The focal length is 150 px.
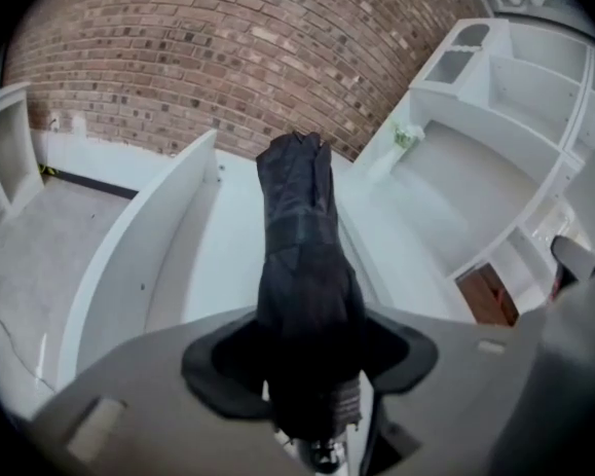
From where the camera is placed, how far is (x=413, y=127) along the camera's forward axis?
39.7 centimetres

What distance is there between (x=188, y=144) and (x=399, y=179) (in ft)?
3.882

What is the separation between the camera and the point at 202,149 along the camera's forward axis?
0.699 ft

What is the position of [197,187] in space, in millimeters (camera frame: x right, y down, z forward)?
(-201, -99, 272)

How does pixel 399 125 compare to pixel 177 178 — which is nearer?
pixel 177 178

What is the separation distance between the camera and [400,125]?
0.417 m

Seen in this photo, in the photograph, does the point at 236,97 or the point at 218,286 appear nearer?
the point at 218,286

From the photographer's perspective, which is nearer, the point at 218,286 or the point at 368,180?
the point at 218,286

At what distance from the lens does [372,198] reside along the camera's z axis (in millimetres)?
456

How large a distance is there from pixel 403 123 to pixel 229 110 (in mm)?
734

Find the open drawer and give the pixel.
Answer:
(124,266)

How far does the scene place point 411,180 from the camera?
711mm

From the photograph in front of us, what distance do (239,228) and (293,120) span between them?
663mm

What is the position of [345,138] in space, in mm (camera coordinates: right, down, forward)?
(266, -550, 734)

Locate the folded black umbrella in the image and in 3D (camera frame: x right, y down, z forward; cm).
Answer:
[300, 240], at (0.2, 0.1, 9.4)

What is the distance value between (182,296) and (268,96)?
79.3 cm

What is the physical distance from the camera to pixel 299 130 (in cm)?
67.6

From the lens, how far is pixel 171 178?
13.5 centimetres

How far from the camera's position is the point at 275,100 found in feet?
1.799
